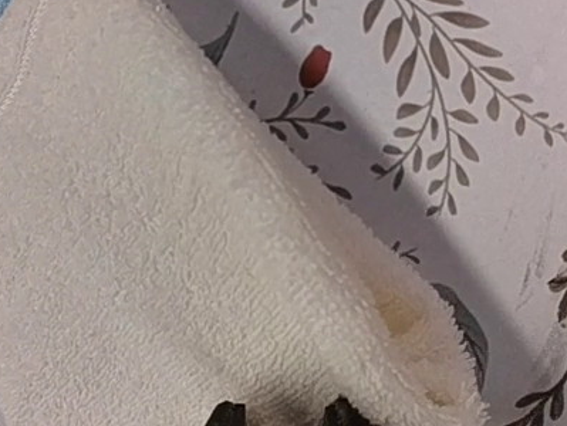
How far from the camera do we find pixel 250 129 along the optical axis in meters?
0.095

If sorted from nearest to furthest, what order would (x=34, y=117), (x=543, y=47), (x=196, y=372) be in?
(x=543, y=47)
(x=196, y=372)
(x=34, y=117)

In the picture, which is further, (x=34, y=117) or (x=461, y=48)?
(x=34, y=117)

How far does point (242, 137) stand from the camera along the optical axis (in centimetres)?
9.4

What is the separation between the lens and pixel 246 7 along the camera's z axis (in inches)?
4.17

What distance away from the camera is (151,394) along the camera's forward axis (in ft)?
0.360

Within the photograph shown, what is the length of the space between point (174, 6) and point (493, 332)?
0.352 ft

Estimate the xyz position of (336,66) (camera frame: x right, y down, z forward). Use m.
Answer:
(0.011, -0.031, 0.098)

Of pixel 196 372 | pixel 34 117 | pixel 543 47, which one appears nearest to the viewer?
pixel 543 47

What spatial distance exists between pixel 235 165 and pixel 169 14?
0.139 ft

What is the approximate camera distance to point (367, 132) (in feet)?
0.316

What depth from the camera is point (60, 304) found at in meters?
0.123

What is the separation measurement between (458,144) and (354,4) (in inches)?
1.45

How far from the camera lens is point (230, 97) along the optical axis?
0.319ft

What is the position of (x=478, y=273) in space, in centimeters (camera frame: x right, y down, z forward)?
(3.8, 1.2, 8.9)

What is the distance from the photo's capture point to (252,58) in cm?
10.6

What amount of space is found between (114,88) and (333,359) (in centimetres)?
7.9

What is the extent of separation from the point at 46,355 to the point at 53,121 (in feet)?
0.221

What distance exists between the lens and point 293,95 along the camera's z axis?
0.336 feet

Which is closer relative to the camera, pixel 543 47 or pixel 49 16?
pixel 543 47

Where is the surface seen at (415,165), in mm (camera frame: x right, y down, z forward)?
(26, -9, 93)

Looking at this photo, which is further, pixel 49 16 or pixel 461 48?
pixel 49 16

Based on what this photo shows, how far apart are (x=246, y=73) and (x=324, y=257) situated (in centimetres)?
4.7
